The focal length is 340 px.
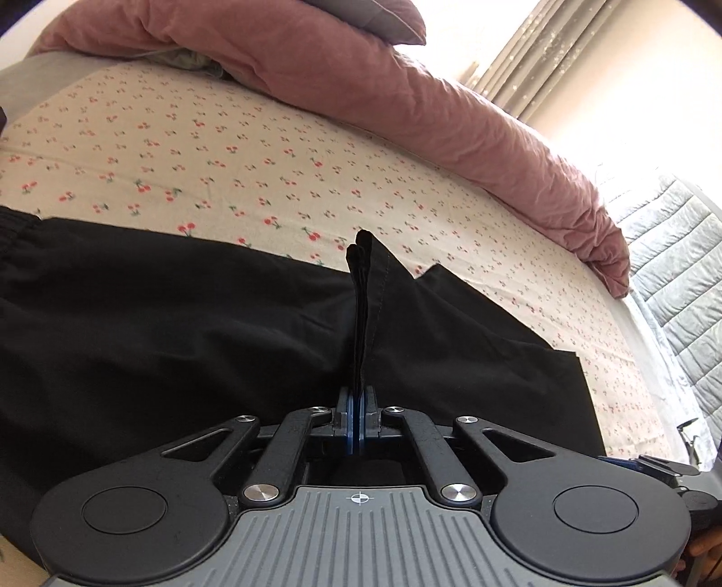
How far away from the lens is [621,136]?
129.3 centimetres

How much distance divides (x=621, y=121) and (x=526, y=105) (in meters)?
0.85

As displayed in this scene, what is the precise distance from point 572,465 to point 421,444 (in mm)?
39

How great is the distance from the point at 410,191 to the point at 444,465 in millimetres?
446

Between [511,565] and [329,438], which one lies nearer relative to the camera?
[511,565]

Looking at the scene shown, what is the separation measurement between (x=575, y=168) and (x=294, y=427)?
1.08 meters

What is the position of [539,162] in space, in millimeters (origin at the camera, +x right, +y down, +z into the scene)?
(414, -347, 653)

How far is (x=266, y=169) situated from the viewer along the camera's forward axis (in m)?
0.32

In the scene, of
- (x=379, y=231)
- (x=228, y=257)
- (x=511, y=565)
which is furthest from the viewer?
(x=379, y=231)

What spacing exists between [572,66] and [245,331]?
2960 mm

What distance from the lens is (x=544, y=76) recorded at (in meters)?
1.76

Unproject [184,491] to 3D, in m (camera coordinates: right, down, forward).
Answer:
(-0.037, 0.037, 0.056)

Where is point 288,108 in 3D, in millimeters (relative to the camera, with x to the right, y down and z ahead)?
(-117, -322, 457)

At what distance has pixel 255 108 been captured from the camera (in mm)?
403

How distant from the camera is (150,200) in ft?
0.71

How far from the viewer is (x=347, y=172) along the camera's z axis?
40.2 cm

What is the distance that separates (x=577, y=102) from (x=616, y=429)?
2385 mm

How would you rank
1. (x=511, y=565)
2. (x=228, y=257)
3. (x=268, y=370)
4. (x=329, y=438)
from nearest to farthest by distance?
(x=511, y=565), (x=329, y=438), (x=268, y=370), (x=228, y=257)

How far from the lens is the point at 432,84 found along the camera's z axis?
0.49m

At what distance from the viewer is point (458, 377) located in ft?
0.66

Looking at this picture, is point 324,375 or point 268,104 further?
point 268,104

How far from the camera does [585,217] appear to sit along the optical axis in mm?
791

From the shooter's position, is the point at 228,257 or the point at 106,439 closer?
the point at 106,439
